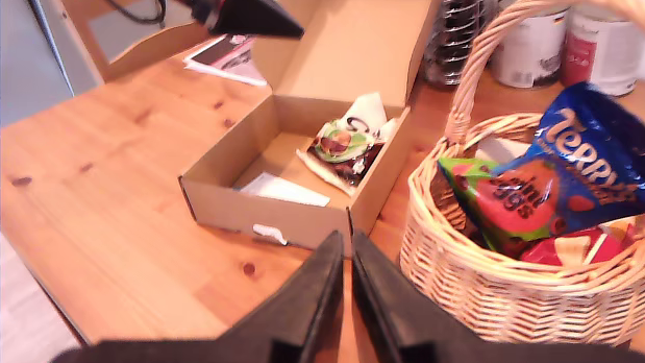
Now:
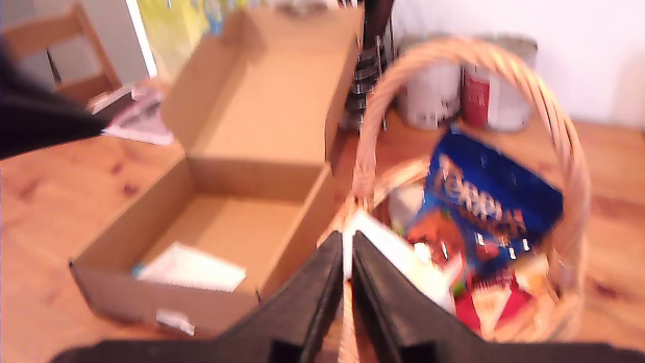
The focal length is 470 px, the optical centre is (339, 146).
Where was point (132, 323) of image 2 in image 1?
[232, 233]
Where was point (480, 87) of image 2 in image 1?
[586, 45]
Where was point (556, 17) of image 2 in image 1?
out of view
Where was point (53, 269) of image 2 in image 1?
[164, 183]
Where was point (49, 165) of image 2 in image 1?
[160, 97]
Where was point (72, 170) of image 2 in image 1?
[180, 103]
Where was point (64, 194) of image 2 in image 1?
[173, 122]
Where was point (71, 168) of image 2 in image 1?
[179, 101]
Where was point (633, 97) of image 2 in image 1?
out of view
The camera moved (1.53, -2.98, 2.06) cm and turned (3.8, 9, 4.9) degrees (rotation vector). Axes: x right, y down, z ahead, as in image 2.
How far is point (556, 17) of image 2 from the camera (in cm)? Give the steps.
Match in image 1: out of view, so can't triangulate
Depth by eye ≈ 67.9 cm
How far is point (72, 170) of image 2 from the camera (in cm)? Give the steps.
Match in image 1: (180, 103)
Lens distortion: small
With the camera's turn undone = (180, 103) rotated by (-3.8, -9, -4.9) degrees = (91, 150)
Parallax in y = 150 - 170 = -20 px
Pixels from centre = 150 - 146 = 4 px
Depth = (focal length × move down - pixels from centre × move ahead) / parallax = (470 × (-2.98) - 4 × 2.06) / (-20) = (-1400.6 - 8.24) / (-20) = -1408.84 / (-20) = 70.4 cm
